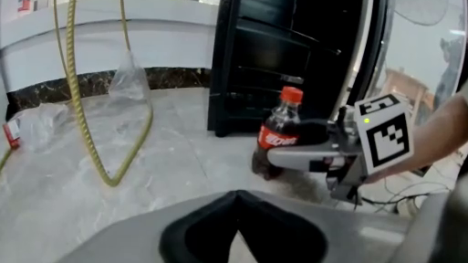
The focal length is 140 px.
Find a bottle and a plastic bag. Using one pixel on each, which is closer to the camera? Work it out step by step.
Bottle: at (279, 129), depth: about 18.3 cm
Plastic bag: at (130, 80), depth: about 39.9 cm
Compare the depths: 18.3 < 39.9
Answer: bottle
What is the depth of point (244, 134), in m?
0.35
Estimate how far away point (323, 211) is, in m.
0.06
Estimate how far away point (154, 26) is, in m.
0.44
